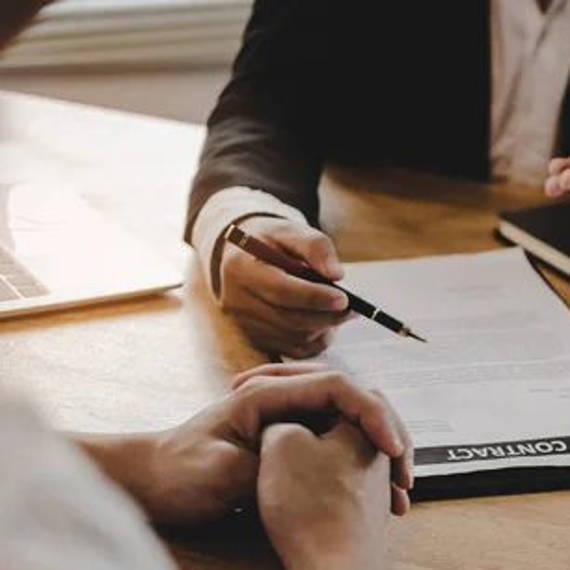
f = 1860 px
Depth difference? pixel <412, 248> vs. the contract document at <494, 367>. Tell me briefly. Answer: Just about 173 millimeters.
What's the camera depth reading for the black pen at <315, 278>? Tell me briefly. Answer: 1073 millimeters, roughly.
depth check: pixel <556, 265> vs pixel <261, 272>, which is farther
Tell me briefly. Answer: Pixel <556, 265> is more distant.
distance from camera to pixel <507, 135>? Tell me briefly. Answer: 1559 millimeters.
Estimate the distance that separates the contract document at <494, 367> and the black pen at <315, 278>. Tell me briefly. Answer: I get 115 millimeters.
